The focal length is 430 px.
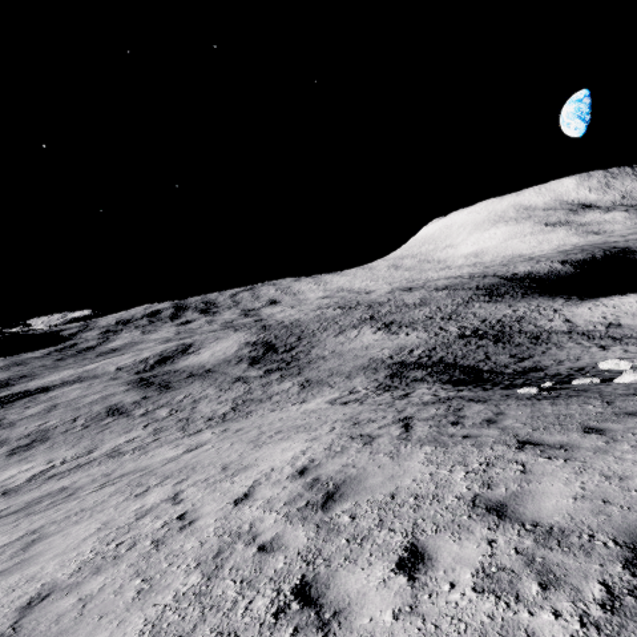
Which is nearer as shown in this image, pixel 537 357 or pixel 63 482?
pixel 63 482

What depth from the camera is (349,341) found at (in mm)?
59806

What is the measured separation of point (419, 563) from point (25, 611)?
495cm

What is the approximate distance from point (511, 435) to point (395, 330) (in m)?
53.8

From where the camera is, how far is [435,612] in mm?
3171

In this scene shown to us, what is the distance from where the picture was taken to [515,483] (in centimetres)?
495

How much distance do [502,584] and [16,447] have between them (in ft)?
129

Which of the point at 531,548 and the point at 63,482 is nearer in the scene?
the point at 531,548

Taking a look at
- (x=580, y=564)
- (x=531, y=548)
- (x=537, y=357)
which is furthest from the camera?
(x=537, y=357)

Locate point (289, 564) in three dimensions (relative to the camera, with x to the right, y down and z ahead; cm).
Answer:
(-30, 268, 462)

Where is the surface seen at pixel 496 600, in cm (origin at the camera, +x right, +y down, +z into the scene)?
(134, 212, 309)

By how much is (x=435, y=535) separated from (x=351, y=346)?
50822 millimetres

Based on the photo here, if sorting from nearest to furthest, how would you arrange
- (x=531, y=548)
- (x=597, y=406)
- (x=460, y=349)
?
(x=531, y=548) < (x=597, y=406) < (x=460, y=349)

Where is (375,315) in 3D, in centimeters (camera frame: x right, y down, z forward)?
(1045, -25, 7516)

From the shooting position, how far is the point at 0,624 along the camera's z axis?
208 inches

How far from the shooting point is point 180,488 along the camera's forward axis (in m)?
10.0

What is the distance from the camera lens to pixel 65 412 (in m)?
43.8

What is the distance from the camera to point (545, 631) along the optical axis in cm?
266

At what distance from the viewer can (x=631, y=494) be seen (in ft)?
13.1

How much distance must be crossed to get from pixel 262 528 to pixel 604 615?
166 inches

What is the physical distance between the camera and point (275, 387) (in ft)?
120

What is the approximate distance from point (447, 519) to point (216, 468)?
26.1 ft

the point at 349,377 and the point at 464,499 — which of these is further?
the point at 349,377
